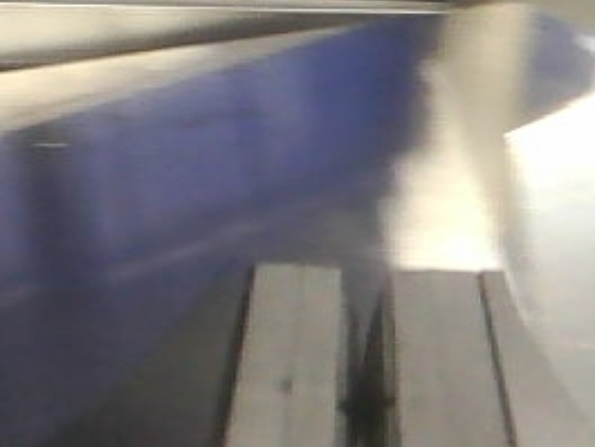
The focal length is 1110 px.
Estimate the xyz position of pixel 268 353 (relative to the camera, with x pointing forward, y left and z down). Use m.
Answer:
(0.097, 0.002, 0.011)

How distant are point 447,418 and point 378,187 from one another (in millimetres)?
407

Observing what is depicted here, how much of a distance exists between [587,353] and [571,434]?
12.16 inches

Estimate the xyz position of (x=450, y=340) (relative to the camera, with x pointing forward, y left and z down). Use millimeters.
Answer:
(99, -13, 10)

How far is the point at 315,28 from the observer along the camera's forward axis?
0.706 m

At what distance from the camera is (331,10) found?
28.32 inches

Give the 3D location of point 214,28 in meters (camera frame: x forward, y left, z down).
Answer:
(0.684, 0.052, -0.122)

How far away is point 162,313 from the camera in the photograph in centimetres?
39.8

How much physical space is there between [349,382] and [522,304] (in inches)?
12.93

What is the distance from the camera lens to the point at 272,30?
2.310ft

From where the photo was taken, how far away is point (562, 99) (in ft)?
1.954

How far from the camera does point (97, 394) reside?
356 millimetres

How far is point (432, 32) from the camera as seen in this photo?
69.6cm

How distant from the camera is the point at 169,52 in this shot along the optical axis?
2.157 feet

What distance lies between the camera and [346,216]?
1.535ft
